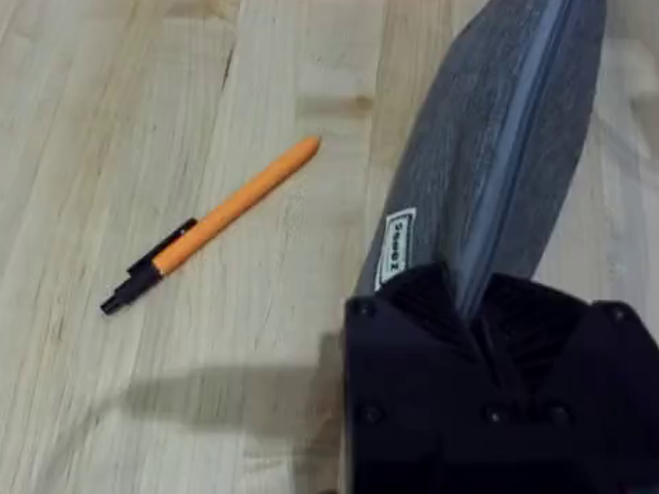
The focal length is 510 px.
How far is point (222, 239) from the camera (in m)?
0.27
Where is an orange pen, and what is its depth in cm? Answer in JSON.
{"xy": [163, 260], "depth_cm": 25.8}
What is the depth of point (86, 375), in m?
0.25
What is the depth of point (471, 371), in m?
0.13
